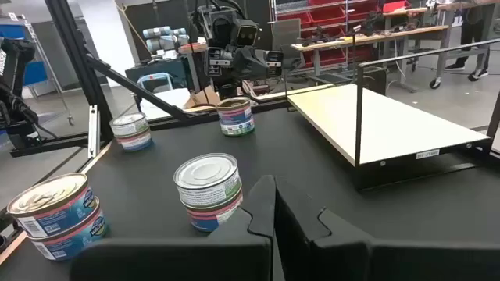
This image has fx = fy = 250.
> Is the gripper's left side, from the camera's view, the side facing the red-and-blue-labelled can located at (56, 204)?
yes
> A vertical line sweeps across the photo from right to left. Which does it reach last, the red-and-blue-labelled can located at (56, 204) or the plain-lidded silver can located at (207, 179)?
the red-and-blue-labelled can
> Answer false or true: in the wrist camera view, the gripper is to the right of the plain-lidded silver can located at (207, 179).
true
